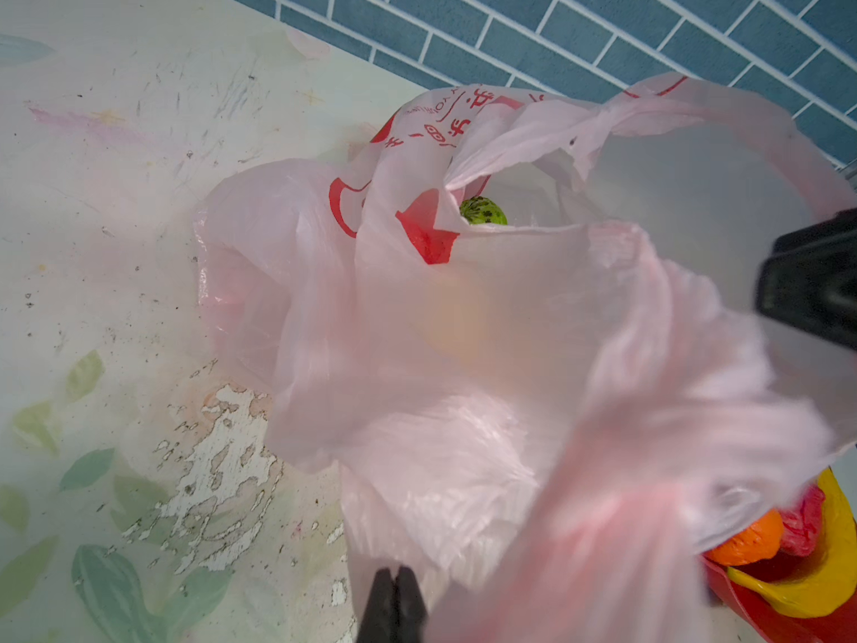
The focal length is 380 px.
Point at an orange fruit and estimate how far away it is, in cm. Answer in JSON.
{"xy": [754, 544], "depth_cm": 28.2}
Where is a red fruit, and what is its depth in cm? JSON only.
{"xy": [803, 519], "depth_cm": 30.0}
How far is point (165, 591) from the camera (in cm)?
19.8
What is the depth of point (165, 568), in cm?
20.2
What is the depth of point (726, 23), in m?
0.483
